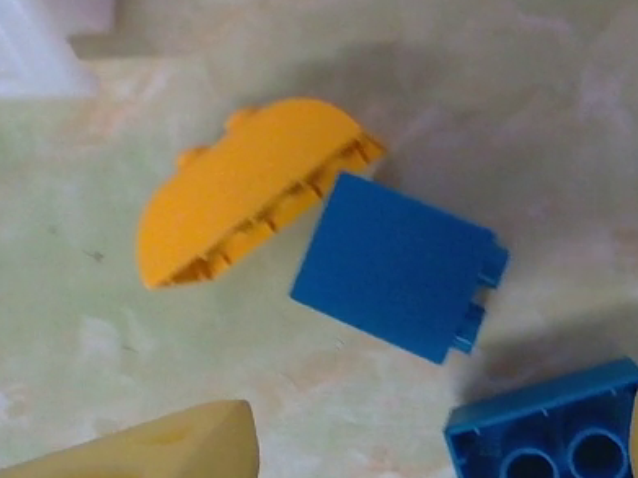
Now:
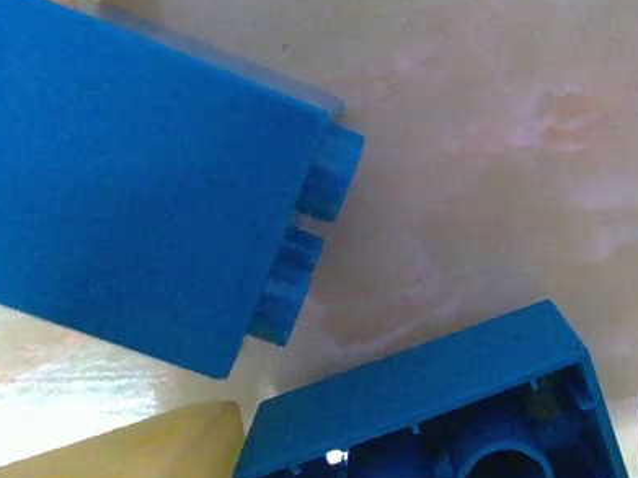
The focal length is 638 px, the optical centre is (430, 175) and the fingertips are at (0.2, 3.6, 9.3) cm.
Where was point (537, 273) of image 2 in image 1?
[614, 339]
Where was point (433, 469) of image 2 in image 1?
[554, 442]
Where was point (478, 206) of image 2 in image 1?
[577, 296]
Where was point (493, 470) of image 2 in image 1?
[591, 450]
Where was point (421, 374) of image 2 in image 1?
[546, 388]
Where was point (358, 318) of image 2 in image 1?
[505, 363]
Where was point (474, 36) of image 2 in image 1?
[570, 196]
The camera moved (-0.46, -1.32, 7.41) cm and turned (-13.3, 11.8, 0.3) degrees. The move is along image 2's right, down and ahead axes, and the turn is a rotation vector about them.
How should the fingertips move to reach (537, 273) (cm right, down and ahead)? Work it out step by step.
Same point in image 1: (614, 339)
Lens distortion: small
Corrected for the turn = (614, 339) rotated by (13.3, -11.8, -0.3) degrees = (474, 183)
Parallax in y = 183 - 273 = -90 px
Pixels from centre = 183 - 175 = 8 px
Depth = (focal length * move down - pixels from centre * move ahead) / parallax = (638 * (-1.32) - 8 * 7.41) / (-90) = (-842.16 - 59.28) / (-90) = -901.44 / (-90) = 10.0 cm
Right of the camera = (x - centre x) * depth / focal length = (537 - 430) * 10.0 / 638 = 1.7 cm
Down from the camera = (y - centre y) * depth / focal length = (273 - 175) * 10.0 / 638 = 1.5 cm
Offset = (right, down, depth) - fingertips = (1.7, 1.5, 10.0) - (0.2, 3.6, 9.3) = (1.5, -2.1, 0.7) cm
Between the fingers? no
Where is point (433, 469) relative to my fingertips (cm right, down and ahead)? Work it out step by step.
Same point in image 1: (554, 442)
Lens distortion: small
Corrected for the turn = (554, 442) rotated by (13.3, -11.8, -0.3) degrees = (418, 277)
Parallax in y = 277 - 469 = -192 px
Pixels from centre = 277 - 175 = 102 px
Depth = (focal length * move down - pixels from centre * move ahead) / parallax = (638 * (-1.32) - 102 * 7.41) / (-192) = (-842.16 - 755.82) / (-192) = -1597.98 / (-192) = 8.3 cm
Right of the camera = (x - centre x) * depth / focal length = (433 - 430) * 8.3 / 638 = 0.0 cm
Down from the camera = (y - centre y) * depth / focal length = (469 - 175) * 8.3 / 638 = 3.8 cm
Offset = (right, down, depth) - fingertips = (0.0, 3.8, 8.3) - (0.2, 3.6, 9.3) = (-0.2, 0.2, -1.0) cm
Between the fingers? yes
